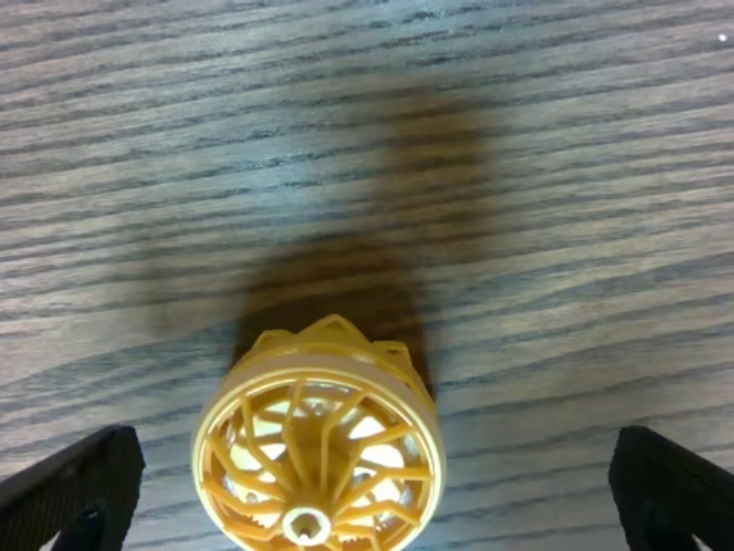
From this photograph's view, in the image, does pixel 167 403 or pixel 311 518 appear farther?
pixel 167 403

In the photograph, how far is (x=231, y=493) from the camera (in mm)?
100

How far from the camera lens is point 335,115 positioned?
0.331 feet

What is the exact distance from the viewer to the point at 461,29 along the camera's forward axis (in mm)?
95

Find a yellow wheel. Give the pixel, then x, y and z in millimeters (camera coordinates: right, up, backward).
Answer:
[320,436], at (-9, -30, -93)

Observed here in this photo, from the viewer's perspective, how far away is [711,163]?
102 millimetres

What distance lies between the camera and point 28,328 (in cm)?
11.7

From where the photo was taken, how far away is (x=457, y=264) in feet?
0.36

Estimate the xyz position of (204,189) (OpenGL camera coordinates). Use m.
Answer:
(-0.035, 0.018, -0.106)

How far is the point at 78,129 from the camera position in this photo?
103mm

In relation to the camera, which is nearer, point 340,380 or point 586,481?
point 340,380

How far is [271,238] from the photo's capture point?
0.357 feet

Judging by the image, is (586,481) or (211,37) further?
(586,481)

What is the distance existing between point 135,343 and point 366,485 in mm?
64

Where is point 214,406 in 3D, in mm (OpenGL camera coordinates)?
(-29, -25, -95)

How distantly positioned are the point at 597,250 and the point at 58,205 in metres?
0.12

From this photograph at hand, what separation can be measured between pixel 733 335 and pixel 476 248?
0.209 ft

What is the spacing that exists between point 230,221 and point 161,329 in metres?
0.03
